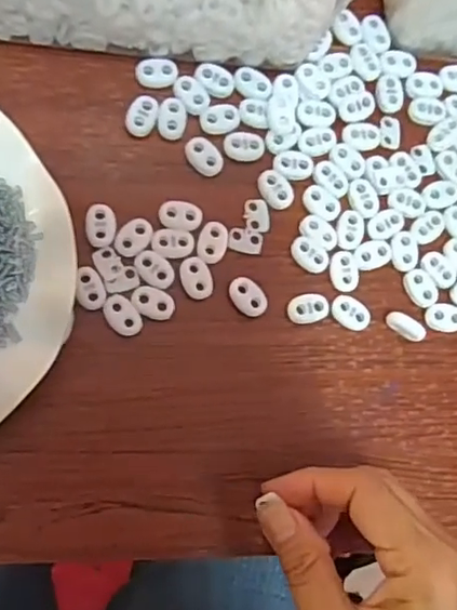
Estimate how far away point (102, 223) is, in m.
0.320
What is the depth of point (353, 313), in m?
0.338
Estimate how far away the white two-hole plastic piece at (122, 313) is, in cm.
31.8
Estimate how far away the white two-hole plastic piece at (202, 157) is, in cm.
33.5
